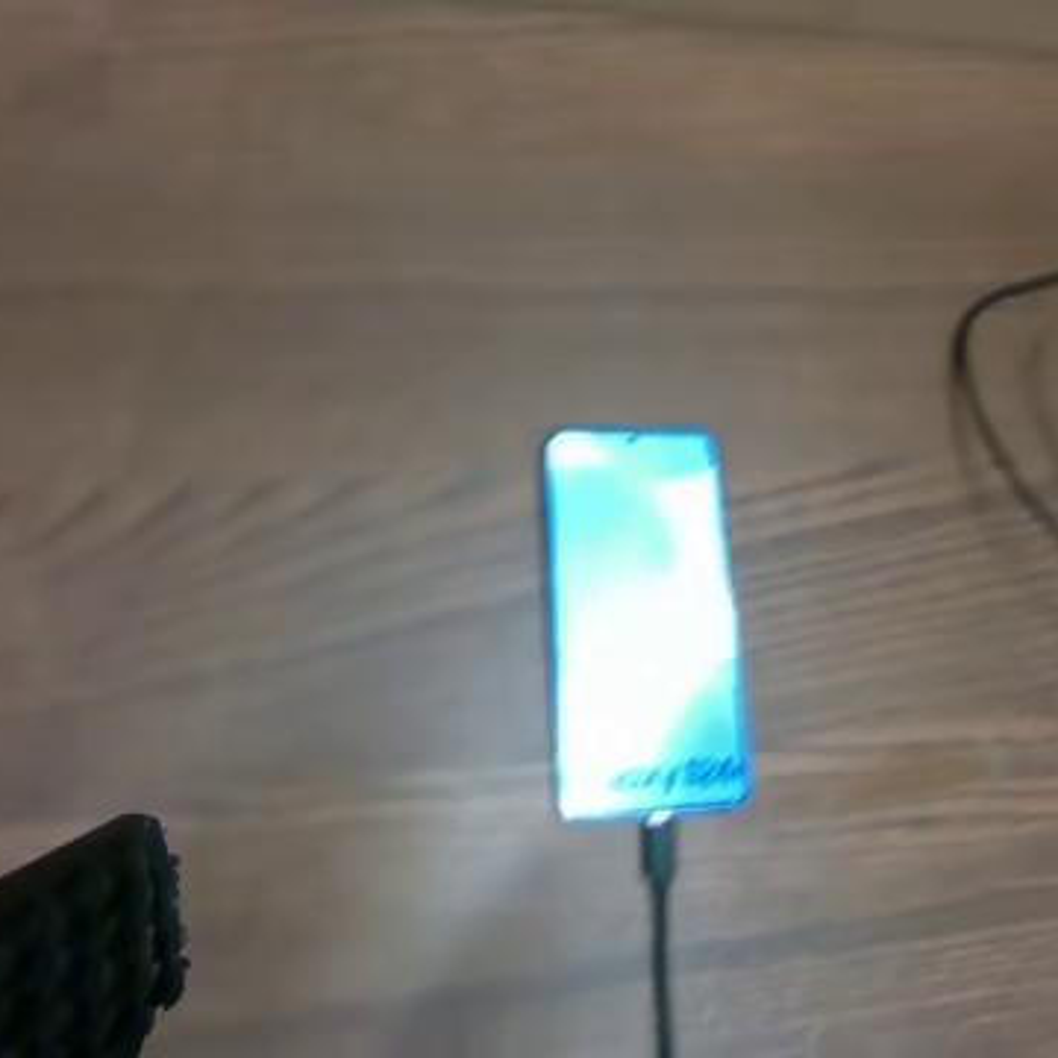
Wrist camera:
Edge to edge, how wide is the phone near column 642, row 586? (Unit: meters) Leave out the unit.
0.077
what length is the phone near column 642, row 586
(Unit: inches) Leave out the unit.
6.3
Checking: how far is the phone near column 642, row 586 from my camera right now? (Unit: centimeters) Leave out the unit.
39.0
